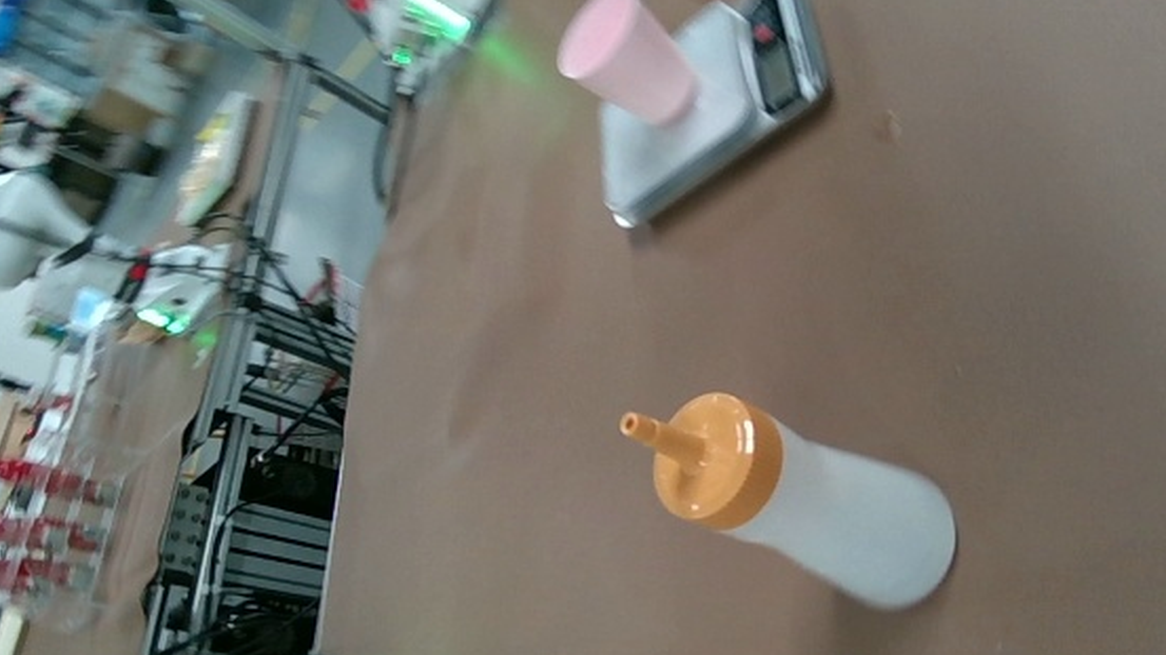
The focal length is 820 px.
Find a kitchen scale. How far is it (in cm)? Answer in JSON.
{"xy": [758, 62], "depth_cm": 61.2}
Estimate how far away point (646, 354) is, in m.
0.623
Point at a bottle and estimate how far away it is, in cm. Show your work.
Location: (861, 521)
Endpoints: (762, 543), (809, 442)
Apparent span = sqrt((809 - 762)^2 + (543 - 442)^2) = 111 px
Real span ≈ 4.8 cm
Depth = focal length * real span / apparent span = 820 * 4.8 / 111 = 35.5 cm
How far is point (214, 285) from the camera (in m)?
1.671
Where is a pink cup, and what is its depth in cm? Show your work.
Location: (618, 51)
Endpoints: (574, 19), (694, 89)
Apparent span = sqrt((694 - 574)^2 + (89 - 19)^2) = 139 px
Real span ≈ 10.5 cm
Depth = focal length * real span / apparent span = 820 * 10.5 / 139 = 61.9 cm
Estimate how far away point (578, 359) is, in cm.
68.1
